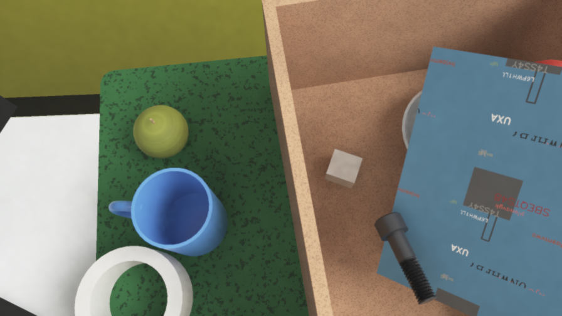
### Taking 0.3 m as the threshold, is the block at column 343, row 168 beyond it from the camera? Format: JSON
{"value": true}

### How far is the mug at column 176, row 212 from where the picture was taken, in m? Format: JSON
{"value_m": 0.480}

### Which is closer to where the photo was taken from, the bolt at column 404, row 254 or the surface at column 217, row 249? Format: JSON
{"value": "bolt at column 404, row 254"}

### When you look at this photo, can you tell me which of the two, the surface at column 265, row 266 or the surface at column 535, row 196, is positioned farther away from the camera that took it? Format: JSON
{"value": "surface at column 265, row 266"}

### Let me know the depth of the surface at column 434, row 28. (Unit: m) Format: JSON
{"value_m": 0.439}

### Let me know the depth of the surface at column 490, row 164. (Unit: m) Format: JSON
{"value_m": 0.325}

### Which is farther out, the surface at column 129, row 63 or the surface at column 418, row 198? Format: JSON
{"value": "surface at column 129, row 63"}

